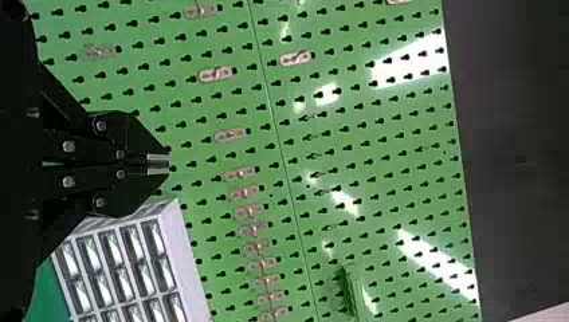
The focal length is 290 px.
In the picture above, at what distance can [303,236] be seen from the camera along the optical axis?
0.773m

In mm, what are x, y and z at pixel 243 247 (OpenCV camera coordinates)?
(-103, 219, 753)

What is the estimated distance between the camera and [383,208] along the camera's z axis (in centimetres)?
79.3

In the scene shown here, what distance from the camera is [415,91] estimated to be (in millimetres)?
767

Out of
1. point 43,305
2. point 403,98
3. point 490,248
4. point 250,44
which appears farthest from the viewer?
point 490,248

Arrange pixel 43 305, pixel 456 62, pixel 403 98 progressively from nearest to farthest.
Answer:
pixel 43 305 → pixel 403 98 → pixel 456 62

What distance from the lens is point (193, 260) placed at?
28.70 inches

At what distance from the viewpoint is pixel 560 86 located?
889mm

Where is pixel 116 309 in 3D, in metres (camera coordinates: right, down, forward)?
(-0.336, 0.294, 0.578)

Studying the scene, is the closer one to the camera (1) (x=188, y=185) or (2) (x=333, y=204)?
(1) (x=188, y=185)

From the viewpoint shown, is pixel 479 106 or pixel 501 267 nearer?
pixel 479 106

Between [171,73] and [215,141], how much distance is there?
0.189m

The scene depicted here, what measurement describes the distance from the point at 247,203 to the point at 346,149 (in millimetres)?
298

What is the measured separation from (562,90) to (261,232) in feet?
3.339

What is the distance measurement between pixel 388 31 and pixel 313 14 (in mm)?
200

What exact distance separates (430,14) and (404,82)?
18.6 cm

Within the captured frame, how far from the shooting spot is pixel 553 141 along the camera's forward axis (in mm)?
914

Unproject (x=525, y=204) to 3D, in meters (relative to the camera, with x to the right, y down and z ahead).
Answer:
(0.788, 0.135, 0.935)

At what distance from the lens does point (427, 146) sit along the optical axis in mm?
790

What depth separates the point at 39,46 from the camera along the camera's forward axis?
639mm

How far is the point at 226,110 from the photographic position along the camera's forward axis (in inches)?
27.87

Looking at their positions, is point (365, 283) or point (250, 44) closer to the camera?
point (250, 44)

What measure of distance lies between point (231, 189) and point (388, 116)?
452mm
